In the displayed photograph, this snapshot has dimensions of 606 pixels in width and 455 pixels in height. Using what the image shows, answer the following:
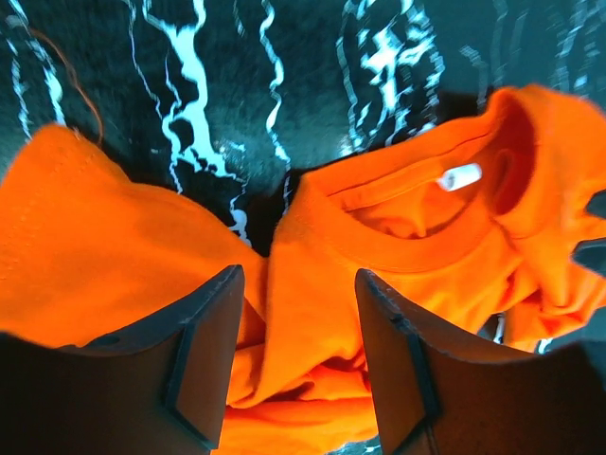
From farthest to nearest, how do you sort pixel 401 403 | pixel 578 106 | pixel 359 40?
pixel 578 106 → pixel 359 40 → pixel 401 403

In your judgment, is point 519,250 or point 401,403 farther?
point 519,250

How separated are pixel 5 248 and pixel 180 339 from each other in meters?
0.109

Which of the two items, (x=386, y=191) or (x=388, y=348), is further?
(x=386, y=191)

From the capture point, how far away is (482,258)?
20.7 centimetres

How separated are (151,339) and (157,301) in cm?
8.8

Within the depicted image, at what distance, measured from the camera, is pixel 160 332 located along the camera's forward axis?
8.2 centimetres

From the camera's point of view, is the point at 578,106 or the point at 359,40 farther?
the point at 578,106

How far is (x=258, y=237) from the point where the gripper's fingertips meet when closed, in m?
0.050

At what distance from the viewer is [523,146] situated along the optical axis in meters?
0.203

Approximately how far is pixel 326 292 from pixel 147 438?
0.117 metres

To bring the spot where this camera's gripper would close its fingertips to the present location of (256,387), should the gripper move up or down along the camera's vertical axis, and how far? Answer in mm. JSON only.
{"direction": "down", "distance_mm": 54}

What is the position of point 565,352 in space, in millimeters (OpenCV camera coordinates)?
(27, 13, 38)

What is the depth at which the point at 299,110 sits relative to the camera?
0.179 m

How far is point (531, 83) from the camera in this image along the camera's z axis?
235 millimetres

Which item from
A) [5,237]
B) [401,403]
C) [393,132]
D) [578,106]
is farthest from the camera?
[578,106]

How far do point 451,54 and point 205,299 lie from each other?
0.188 meters

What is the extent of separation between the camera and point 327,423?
7.77 inches

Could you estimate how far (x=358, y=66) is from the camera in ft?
0.604

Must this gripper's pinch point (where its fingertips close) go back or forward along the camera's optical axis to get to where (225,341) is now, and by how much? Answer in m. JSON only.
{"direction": "back", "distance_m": 0.031}

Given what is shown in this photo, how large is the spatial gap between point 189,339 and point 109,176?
0.312 feet

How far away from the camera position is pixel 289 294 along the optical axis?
16.9 centimetres

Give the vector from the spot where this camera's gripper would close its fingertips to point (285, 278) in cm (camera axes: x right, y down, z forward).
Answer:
(-0.7, 0.2, 2.0)

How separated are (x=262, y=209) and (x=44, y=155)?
9.3cm

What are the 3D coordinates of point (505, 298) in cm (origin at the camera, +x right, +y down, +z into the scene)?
(13.9, 4.7, 25.4)

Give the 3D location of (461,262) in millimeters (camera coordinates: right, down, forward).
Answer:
(87, 17, 203)

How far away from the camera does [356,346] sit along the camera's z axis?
7.39 inches
